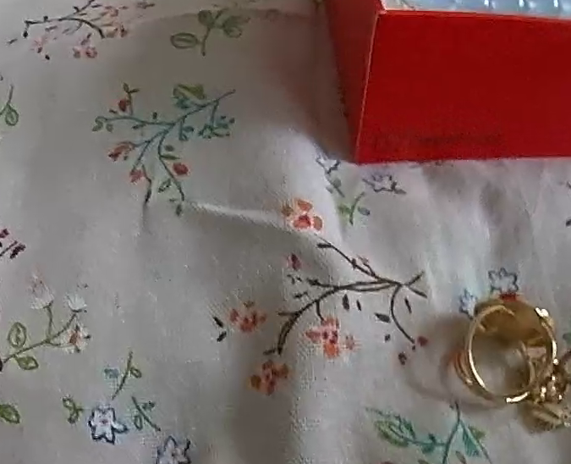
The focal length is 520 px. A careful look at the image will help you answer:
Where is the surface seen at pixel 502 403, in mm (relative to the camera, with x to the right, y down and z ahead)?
(53, 42, 140)

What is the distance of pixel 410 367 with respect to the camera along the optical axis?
0.146 meters

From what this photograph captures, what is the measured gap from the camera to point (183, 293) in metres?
0.160

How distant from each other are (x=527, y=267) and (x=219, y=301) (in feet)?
0.279

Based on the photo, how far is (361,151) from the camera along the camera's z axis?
18.2 cm

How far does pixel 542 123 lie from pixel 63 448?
0.163 metres

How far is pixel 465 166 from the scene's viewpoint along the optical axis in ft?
0.602

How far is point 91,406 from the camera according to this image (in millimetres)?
143

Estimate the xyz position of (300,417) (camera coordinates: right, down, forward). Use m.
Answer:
(0.003, 0.043, 0.140)

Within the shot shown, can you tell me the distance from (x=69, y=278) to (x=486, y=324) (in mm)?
113

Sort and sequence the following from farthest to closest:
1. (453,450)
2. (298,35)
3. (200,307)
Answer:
(298,35) → (200,307) → (453,450)

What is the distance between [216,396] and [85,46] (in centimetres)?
14.0

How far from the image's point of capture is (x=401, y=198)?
0.175 metres

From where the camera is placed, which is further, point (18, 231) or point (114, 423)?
point (18, 231)

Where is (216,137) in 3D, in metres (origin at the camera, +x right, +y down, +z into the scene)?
(-0.021, -0.029, 0.186)

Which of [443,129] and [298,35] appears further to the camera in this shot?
[298,35]

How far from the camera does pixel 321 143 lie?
0.186m

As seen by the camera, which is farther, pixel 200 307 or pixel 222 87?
pixel 222 87

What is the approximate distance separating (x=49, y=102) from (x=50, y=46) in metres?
0.030

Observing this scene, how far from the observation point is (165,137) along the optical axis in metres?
0.188

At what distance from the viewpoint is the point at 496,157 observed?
18.7 centimetres

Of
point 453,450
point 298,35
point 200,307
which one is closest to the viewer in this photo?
point 453,450

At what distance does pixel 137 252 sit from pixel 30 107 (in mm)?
77
